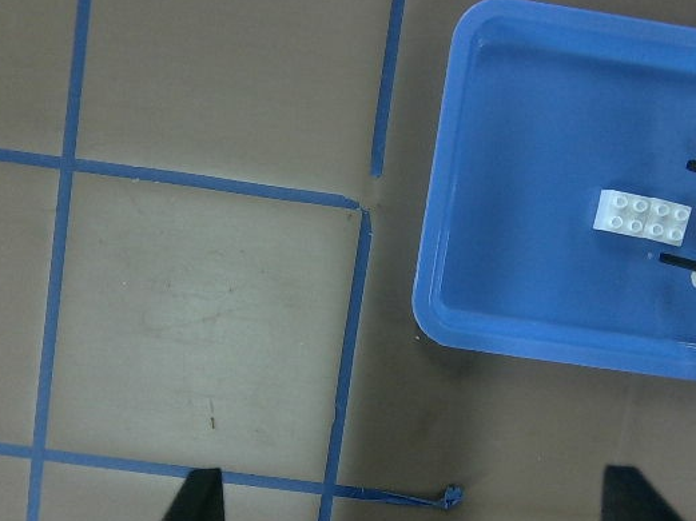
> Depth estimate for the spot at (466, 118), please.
Around 490 mm.
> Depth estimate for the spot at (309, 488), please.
Around 528 mm.
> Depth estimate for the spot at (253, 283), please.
Around 510 mm.
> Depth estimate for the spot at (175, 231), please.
Around 507 mm.
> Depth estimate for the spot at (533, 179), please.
Around 495 mm.
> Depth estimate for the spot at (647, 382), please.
Around 513 mm.
